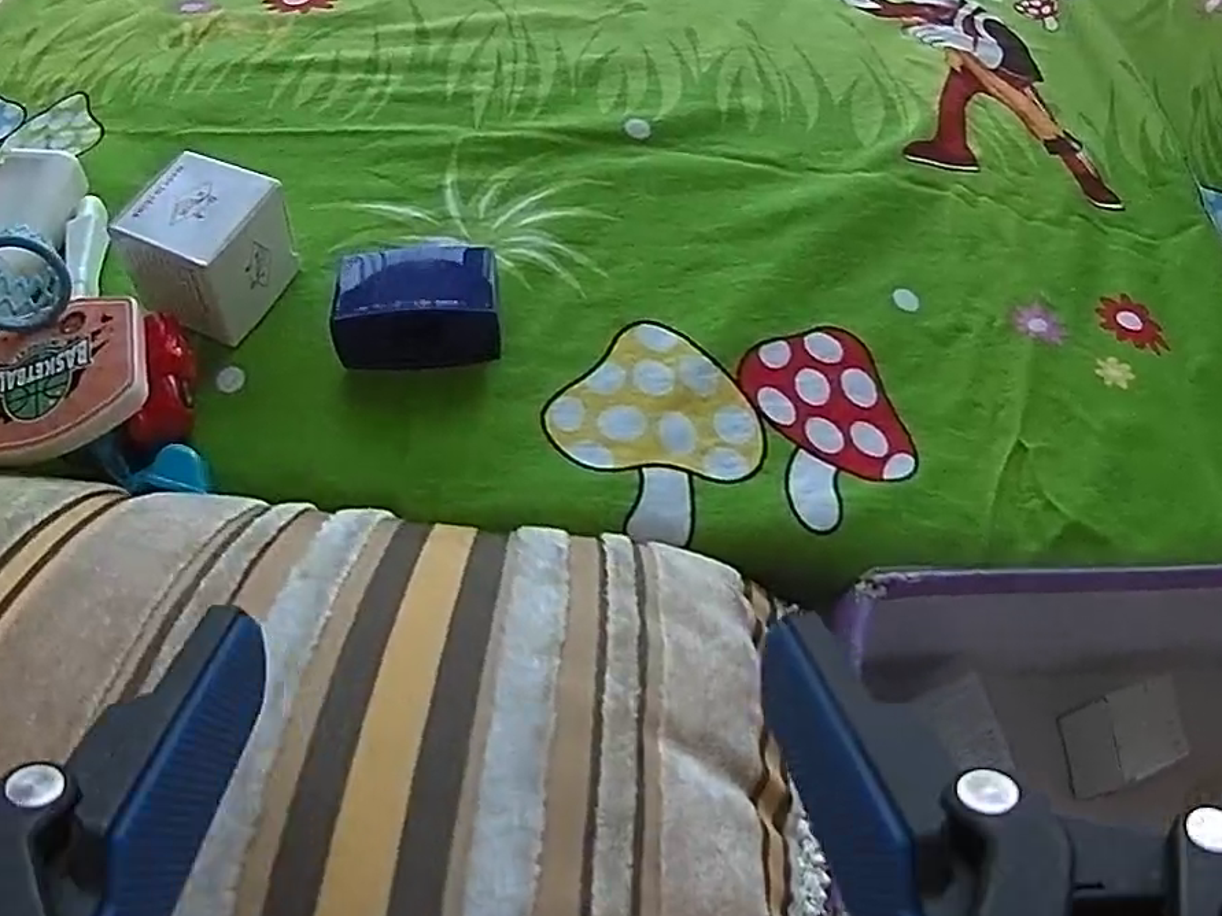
line length the striped cushion at (377, 822) to the dark blue box at (420, 303):
15.0 cm
the striped cushion at (377, 822) depth:
11.9 cm
the dark blue box at (420, 303) measured width:
4.8 cm
